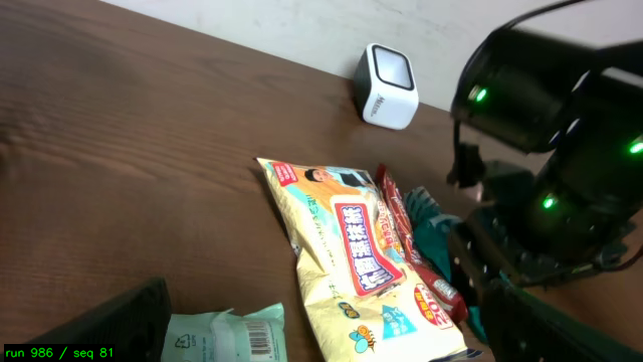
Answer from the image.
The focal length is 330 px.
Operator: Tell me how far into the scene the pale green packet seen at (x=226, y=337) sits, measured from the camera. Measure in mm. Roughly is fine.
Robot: 193 mm
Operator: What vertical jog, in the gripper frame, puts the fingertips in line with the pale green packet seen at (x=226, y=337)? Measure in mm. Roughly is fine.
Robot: Down: 97 mm
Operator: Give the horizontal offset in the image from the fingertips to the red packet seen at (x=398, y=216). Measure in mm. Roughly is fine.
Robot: Right: 74 mm
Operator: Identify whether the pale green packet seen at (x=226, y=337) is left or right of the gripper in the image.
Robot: Left
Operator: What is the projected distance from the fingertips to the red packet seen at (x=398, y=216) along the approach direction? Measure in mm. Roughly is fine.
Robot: 204 mm
